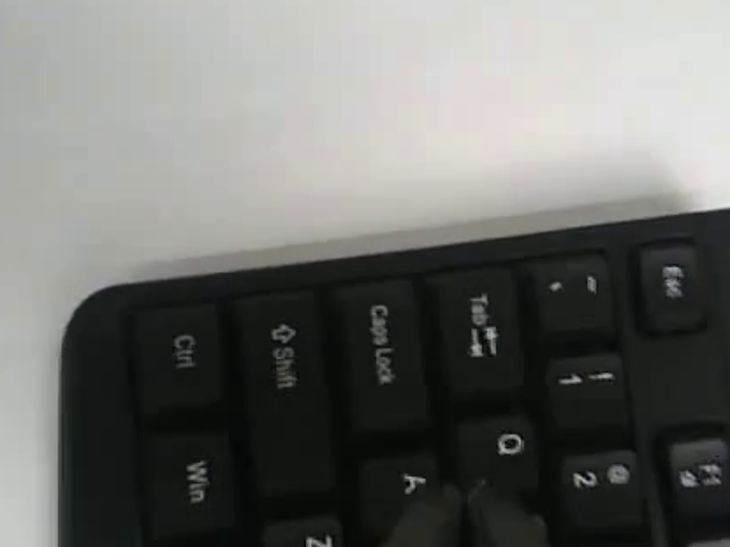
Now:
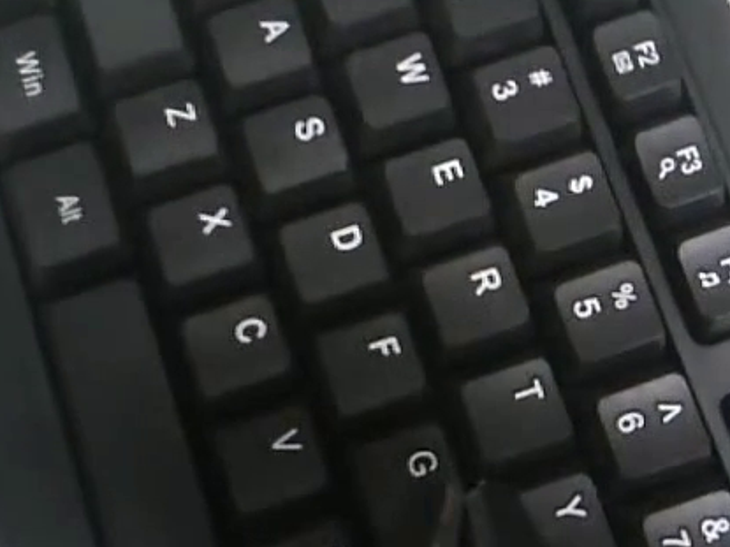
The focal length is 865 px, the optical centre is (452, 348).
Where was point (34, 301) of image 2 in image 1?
out of view
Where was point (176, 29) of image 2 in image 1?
[331, 468]
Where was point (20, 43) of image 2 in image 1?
[194, 452]
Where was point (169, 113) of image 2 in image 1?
[310, 546]
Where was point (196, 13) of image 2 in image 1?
[350, 455]
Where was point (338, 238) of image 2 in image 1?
out of view
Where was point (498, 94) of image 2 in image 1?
out of view
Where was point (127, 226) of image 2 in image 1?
out of view
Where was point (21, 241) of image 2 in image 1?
out of view
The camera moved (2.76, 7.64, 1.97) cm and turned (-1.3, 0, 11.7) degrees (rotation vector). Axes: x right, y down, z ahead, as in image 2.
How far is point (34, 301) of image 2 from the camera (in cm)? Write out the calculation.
In image 1: out of view, so can't triangulate
Estimated depth ≈ 14.1 cm
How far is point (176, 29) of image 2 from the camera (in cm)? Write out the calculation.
In image 1: (331, 468)
Lens distortion: small
Corrected for the turn = (331, 468) rotated by (1.3, 0, -11.7) degrees = (356, 470)
Shift in y = 470 - 29 = 441 px
Pixels from centre = 470 - 348 = 122 px
Depth = (focal length * move down - pixels from centre * move ahead) / shift = (865 * 7.64 - 122 * 1.97) / 441 = (6608.6 - 240.34) / 441 = 6368.26 / 441 = 14.4 cm
